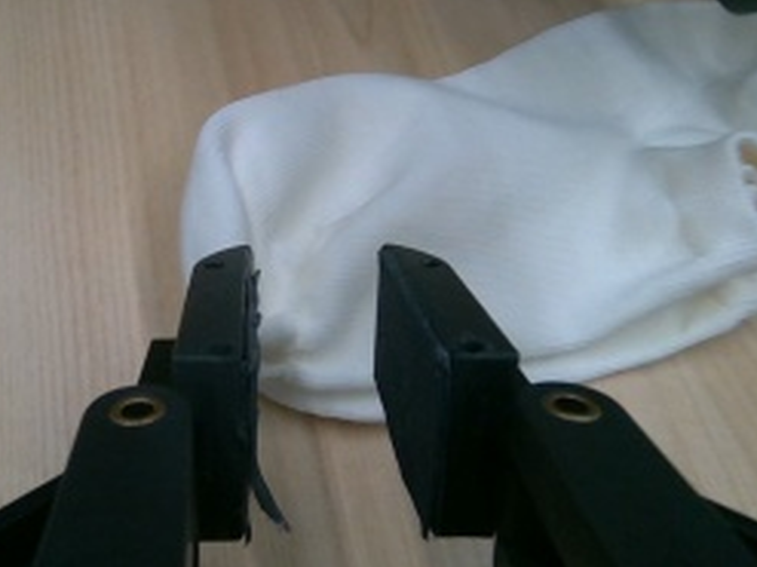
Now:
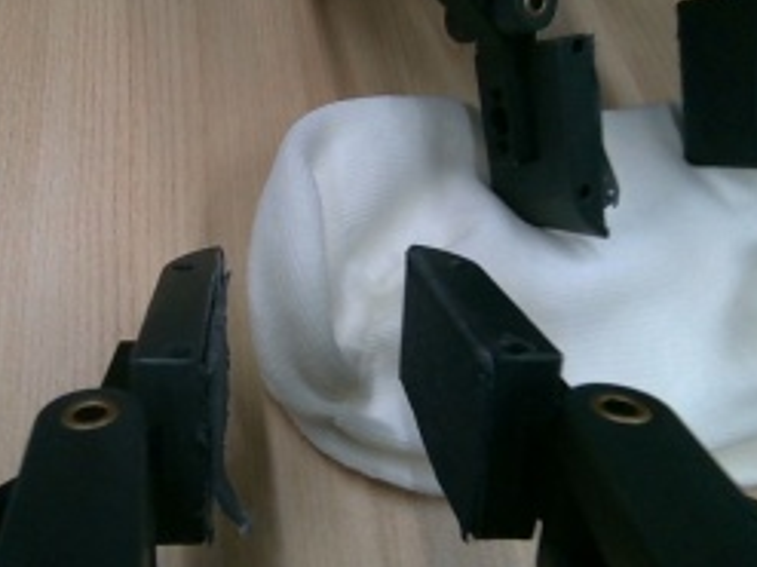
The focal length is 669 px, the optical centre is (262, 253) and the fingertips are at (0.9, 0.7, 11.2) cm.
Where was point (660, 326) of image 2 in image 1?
[557, 235]
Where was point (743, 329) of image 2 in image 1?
[626, 228]
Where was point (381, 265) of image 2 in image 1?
[304, 238]
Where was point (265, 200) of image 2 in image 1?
[189, 194]
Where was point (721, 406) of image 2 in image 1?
[613, 296]
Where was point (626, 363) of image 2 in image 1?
[530, 272]
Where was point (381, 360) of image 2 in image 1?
[317, 322]
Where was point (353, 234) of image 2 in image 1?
[274, 217]
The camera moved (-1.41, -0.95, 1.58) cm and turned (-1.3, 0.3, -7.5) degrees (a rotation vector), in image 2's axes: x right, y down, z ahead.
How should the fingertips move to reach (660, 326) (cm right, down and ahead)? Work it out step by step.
In image 1: (557, 235)
Lens distortion: small
Without the rotation = (557, 235) rotated by (1.3, -0.3, 7.5) degrees = (554, 258)
Shift in x = 554 − 660 = -106 px
Pixels from centre = 554 − 262 = 292 px
Depth = (focal length × move right − pixels from centre × move ahead) ÷ shift = (669 × (-1.41) − 292 × 1.58) ÷ (-106) = (-943.29 − 461.36) ÷ (-106) = -1404.65 ÷ (-106) = 13.3 cm
Right of the camera = (x − centre x) × depth ÷ focal length = (660 − 262) × 13.3 ÷ 669 = 7.9 cm
Down from the camera = (y − centre y) × depth ÷ focal length = (326 − 253) × 13.3 ÷ 669 = 1.5 cm
Offset = (right, down, depth) − fingertips = (7.9, 1.5, 13.3) − (0.9, 0.7, 11.2) = (7.0, 0.8, 2.1) cm
If I closed now, would that point be between the fingertips? no
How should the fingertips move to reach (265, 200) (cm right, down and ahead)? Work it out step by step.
In image 1: (189, 194)
Lens distortion: small
Without the rotation = (189, 194) rotated by (1.3, -0.3, 7.5) degrees = (195, 169)
Shift in x = 195 − 265 = -70 px
Pixels from centre = 195 − 262 = -67 px
Depth = (focal length × move right − pixels from centre × move ahead) ÷ shift = (669 × (-1.41) − (-67) × 1.58) ÷ (-70) = (-943.29 − (-105.86)) ÷ (-70) = -837.43 ÷ (-70) = 12.0 cm
Right of the camera = (x − centre x) × depth ÷ focal length = (265 − 262) × 12.0 ÷ 669 = 0.1 cm
Down from the camera = (y − centre y) × depth ÷ focal length = (200 − 253) × 12.0 ÷ 669 = -1.0 cm
Offset = (right, down, depth) − fingertips = (0.1, -1.0, 12.0) − (0.9, 0.7, 11.2) = (-0.8, -1.7, 0.8) cm
If I closed now, would that point be between the fingertips? maybe
